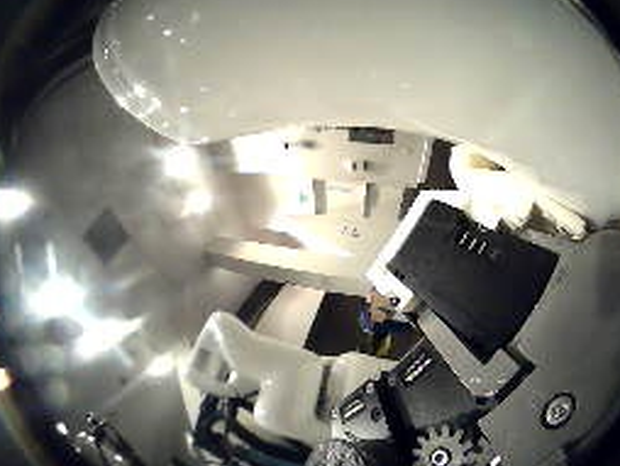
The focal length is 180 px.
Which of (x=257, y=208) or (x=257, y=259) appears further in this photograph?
(x=257, y=208)

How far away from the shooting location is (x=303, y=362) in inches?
10.78

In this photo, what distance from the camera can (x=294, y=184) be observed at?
364.2 cm

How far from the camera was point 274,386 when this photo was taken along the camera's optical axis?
0.768 feet

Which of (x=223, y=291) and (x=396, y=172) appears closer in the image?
(x=396, y=172)

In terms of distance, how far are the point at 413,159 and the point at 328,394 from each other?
3.18m

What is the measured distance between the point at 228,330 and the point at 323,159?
10.097 feet

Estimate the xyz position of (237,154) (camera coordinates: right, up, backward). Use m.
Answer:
(-1.451, 1.526, -3.403)

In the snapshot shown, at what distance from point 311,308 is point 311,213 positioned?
7.204ft

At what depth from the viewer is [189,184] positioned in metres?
2.97

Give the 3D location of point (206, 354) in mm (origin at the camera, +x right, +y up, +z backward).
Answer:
(-207, -233, -293)

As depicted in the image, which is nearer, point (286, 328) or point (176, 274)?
point (176, 274)

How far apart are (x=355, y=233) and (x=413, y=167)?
170.7 centimetres

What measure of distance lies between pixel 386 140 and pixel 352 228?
1.88m

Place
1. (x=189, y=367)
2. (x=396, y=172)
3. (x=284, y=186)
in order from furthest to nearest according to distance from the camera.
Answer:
(x=284, y=186), (x=396, y=172), (x=189, y=367)

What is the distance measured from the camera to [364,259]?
2.92 metres

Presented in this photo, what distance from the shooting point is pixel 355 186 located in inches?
136.38

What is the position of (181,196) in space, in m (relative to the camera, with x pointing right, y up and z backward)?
(-2.254, 0.622, -2.872)

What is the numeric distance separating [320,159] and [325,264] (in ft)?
5.80

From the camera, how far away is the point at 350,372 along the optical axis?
0.26 metres

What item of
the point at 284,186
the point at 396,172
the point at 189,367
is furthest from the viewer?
the point at 284,186

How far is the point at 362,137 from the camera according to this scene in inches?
100.16

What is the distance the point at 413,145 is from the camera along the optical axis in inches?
95.78
